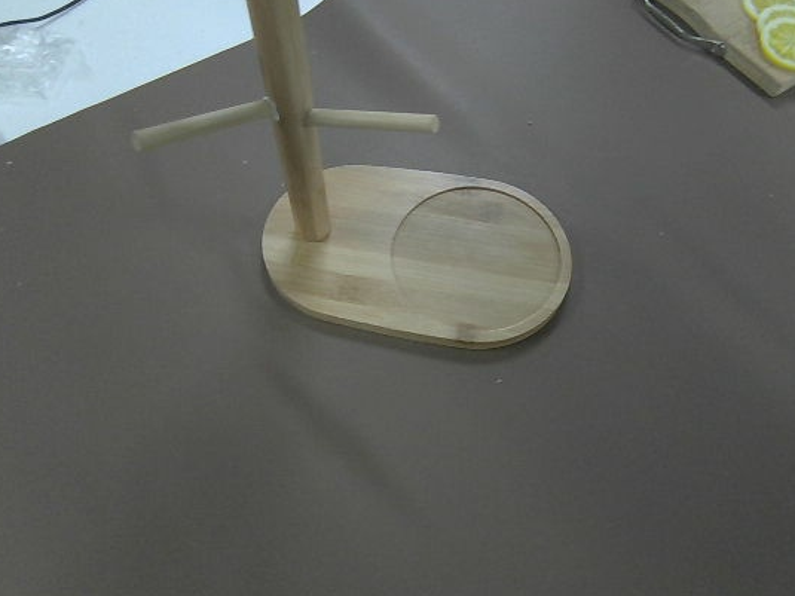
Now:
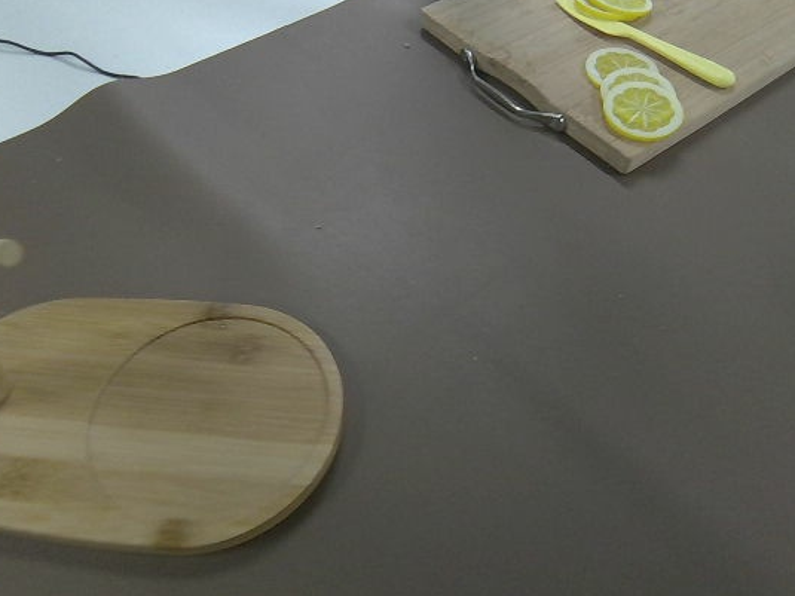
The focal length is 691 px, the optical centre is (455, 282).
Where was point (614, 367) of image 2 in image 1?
[766, 247]
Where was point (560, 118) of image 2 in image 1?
[721, 44]
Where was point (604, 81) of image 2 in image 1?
[760, 15]
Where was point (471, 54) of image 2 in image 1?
out of view
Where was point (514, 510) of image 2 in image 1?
[697, 339]
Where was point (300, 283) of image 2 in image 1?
[523, 166]
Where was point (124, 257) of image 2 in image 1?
[384, 137]
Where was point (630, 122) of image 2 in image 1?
[783, 53]
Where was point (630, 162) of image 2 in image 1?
[780, 87]
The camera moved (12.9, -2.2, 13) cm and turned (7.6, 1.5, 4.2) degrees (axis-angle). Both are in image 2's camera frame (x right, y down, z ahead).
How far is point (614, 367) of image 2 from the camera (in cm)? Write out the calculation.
Same point in image 1: (766, 247)
Lens distortion: small
Corrected for the turn = (766, 247) rotated by (-7.6, -1.5, -4.2) degrees = (744, 317)
Disparity in x = 744 - 614 = 130 px
Pixels from centre = 744 - 455 = 289 px
Depth = (focal length × move right - pixels from centre × move ahead) / disparity = (691 × 12.9 - 289 × 13) / 130 = (8913.9 - 3757) / 130 = 5156.9 / 130 = 39.7 cm
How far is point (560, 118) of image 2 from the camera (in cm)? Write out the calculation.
Same point in image 1: (721, 44)
Lens distortion: small
Corrected for the turn = (721, 44) rotated by (-7.6, -1.5, -4.2) degrees = (677, 127)
Disparity in x = 677 - 560 = 117 px
Pixels from centre = 677 - 455 = 222 px
Depth = (focal length × move right - pixels from centre × move ahead) / disparity = (691 × 12.9 - 222 × 13) / 117 = (8913.9 - 2886) / 117 = 6027.9 / 117 = 51.5 cm
